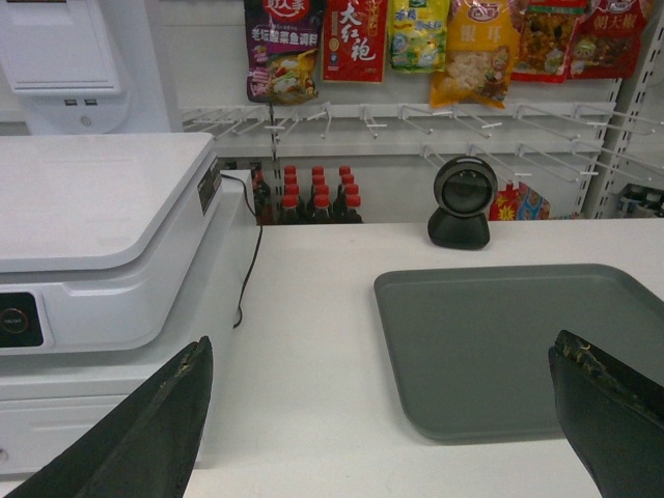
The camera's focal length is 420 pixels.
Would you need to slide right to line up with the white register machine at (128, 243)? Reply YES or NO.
NO

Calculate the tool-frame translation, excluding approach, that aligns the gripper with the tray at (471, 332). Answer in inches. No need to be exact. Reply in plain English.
In the tool frame, pointing the fingers straight at the tray at (471, 332) calls for a shift of 5 inches to the right and 10 inches down.

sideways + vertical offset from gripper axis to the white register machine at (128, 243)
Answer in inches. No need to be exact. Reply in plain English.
It's 6 inches to the left and 2 inches down.

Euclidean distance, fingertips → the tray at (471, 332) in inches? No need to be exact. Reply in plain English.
16 inches away.

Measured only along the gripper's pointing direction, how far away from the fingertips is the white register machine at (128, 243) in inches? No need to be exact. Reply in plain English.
6 inches more.

